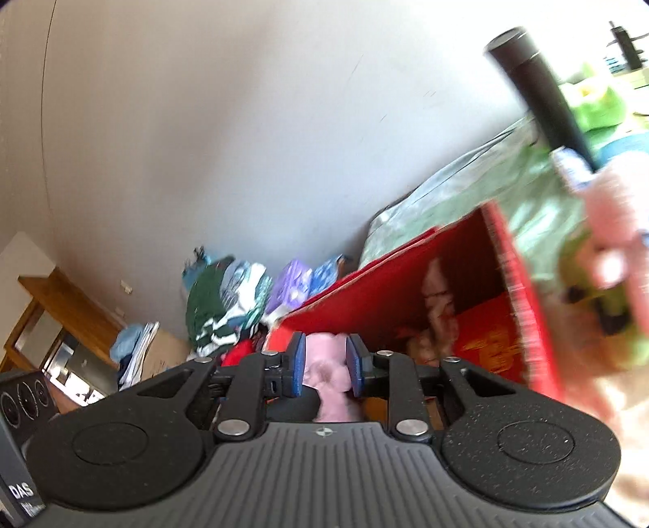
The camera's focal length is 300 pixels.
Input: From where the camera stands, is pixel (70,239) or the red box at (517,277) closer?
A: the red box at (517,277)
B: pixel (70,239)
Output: A
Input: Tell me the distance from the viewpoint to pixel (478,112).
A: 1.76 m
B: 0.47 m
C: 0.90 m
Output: B
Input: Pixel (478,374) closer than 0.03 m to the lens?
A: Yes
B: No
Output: B
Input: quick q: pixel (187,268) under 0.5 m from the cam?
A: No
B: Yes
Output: A
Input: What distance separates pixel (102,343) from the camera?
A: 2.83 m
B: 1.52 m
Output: B
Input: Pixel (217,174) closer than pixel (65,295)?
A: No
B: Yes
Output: B
